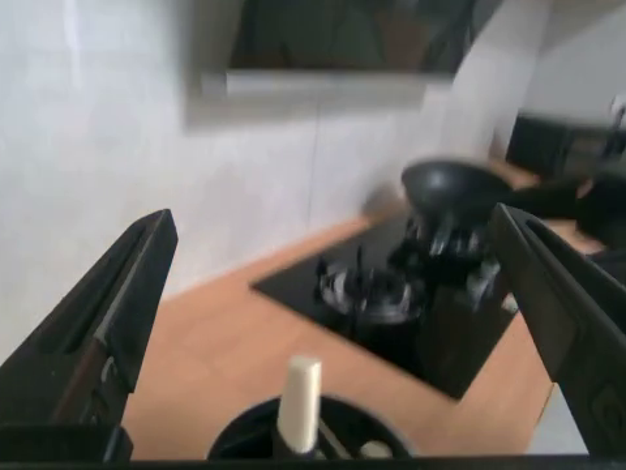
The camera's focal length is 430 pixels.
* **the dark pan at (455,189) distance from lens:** 116.9 cm.
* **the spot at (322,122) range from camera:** 88.7 cm.
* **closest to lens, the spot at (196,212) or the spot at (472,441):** The spot at (472,441).
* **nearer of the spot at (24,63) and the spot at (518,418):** The spot at (24,63).
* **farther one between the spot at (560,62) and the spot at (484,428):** The spot at (560,62).
